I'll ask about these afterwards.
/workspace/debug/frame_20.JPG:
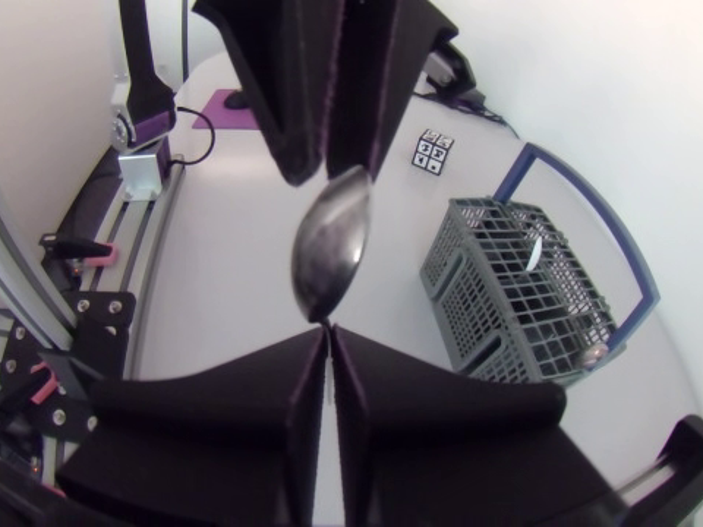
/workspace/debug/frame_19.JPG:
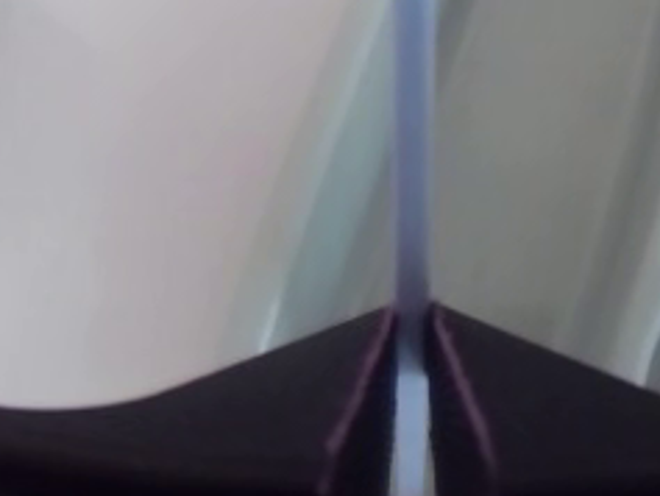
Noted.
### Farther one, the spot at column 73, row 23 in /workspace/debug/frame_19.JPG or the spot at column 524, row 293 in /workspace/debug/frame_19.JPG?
the spot at column 73, row 23 in /workspace/debug/frame_19.JPG

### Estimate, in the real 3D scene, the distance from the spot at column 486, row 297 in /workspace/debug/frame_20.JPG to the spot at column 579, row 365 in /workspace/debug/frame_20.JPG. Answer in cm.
10.9 centimetres

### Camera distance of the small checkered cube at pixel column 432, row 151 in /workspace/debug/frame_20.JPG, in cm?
58.8 centimetres

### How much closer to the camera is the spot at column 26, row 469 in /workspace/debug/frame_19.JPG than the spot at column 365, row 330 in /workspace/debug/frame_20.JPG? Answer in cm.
31.5 centimetres

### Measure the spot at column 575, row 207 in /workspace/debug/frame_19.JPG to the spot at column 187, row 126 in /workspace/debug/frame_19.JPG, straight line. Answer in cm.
12.7 centimetres

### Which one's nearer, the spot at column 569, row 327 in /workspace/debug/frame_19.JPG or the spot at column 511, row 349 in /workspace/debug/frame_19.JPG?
the spot at column 511, row 349 in /workspace/debug/frame_19.JPG

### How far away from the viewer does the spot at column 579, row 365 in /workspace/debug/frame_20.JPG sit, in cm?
22.0 centimetres

